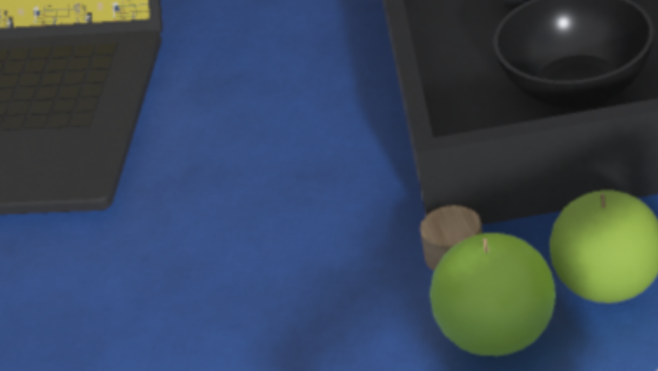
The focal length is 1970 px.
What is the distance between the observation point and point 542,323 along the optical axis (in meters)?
1.275

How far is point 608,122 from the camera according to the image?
1.360 metres

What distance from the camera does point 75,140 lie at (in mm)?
1540

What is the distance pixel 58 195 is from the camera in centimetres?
148.9

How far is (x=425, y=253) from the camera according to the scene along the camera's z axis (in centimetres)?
137.5

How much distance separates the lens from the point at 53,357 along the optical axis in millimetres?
1368

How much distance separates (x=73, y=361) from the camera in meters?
1.362

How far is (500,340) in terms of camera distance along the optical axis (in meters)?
1.266
